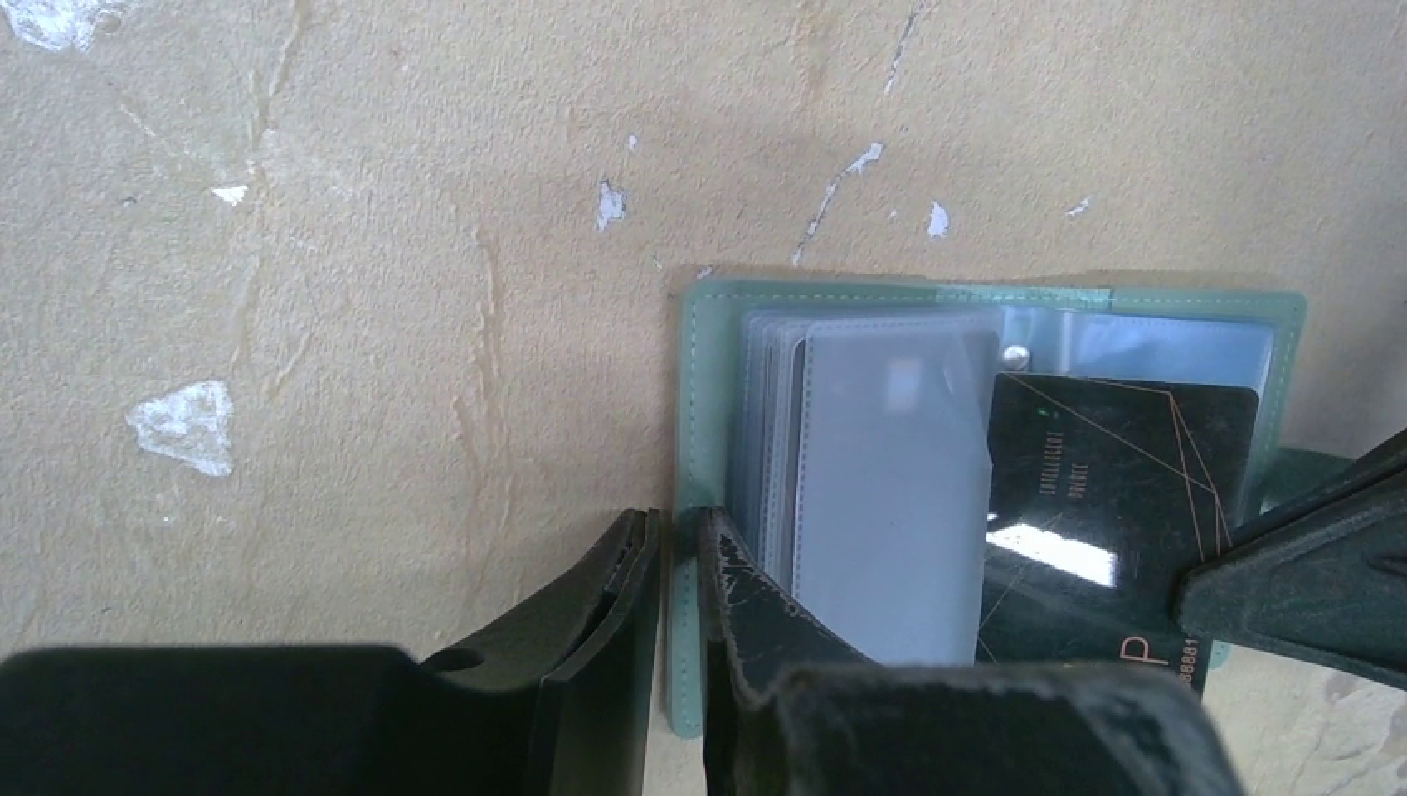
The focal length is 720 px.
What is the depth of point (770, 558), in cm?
14.5
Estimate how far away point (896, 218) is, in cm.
15.2
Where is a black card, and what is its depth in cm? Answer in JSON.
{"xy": [1120, 455], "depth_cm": 15.3}
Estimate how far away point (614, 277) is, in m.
0.139
